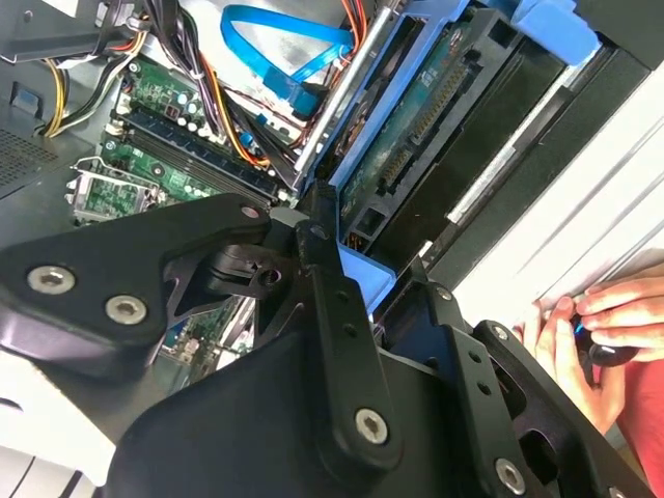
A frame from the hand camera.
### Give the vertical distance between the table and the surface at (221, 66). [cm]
0.0

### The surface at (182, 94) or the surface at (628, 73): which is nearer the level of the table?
surface at (182, 94)

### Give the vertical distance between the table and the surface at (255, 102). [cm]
5.8

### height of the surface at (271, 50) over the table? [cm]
0.0

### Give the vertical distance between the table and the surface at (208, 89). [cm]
7.1

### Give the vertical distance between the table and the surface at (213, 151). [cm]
2.6

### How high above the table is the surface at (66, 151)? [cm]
3.1

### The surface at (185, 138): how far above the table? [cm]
2.7

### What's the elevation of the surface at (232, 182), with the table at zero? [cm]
2.2

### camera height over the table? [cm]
35.7

